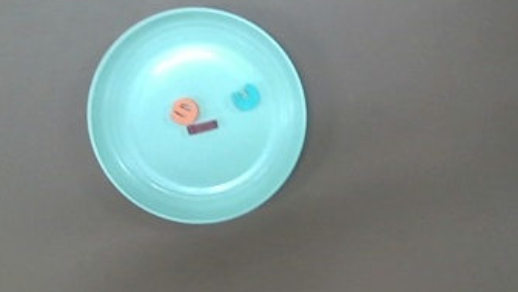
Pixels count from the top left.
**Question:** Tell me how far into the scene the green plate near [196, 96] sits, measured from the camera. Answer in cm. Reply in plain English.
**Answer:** The green plate near [196, 96] sits 55.6 cm from the camera.

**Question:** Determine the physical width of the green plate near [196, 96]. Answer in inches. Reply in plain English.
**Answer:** In reality, the green plate near [196, 96] is 7.7 in wide.

